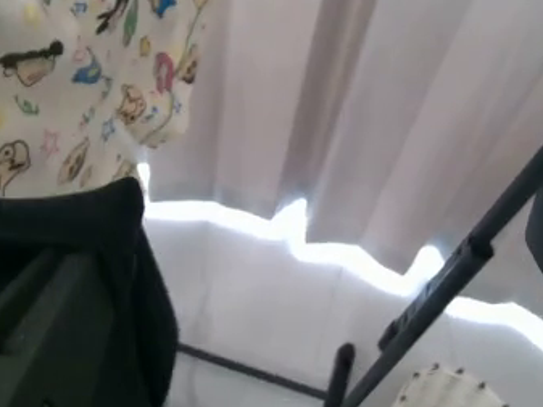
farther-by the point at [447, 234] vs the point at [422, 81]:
224mm
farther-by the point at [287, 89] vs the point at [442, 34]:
173mm
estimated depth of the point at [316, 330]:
1197mm
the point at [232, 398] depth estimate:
1094mm
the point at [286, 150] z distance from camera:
1069mm
